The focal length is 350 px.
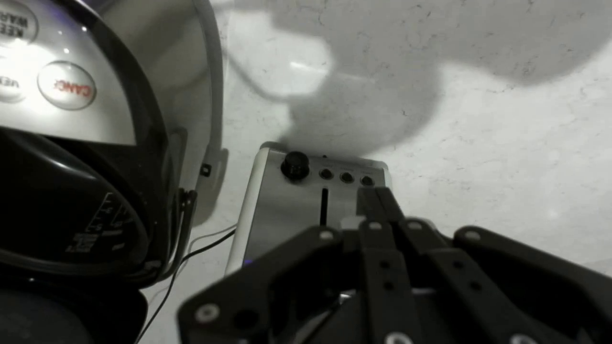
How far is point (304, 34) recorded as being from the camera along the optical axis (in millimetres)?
310

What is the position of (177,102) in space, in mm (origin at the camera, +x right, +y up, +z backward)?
(-85, 46, -228)

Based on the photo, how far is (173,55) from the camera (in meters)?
0.221

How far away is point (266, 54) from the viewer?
0.327 m

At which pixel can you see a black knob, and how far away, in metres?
(294, 166), 0.347 metres

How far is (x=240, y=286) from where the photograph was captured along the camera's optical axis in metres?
0.095

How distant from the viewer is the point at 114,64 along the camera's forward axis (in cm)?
17.0

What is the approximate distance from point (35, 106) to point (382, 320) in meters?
0.177

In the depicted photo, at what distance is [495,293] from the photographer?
86 millimetres

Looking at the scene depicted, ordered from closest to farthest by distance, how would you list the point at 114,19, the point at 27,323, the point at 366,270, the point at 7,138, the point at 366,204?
the point at 366,270 < the point at 366,204 < the point at 114,19 < the point at 27,323 < the point at 7,138

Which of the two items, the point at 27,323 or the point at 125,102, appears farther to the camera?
the point at 27,323

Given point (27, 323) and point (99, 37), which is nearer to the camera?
point (99, 37)

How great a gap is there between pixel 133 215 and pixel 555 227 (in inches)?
20.07

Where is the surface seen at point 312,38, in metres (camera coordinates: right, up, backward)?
(0.004, 0.120, -0.313)

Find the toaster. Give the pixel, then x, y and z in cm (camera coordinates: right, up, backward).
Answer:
(287, 209), at (-2.0, -3.5, -32.9)

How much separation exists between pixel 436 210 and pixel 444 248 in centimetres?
38.4

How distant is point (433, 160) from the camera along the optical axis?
40.7 cm

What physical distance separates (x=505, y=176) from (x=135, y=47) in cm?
40.5

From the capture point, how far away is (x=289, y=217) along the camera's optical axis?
0.324 m
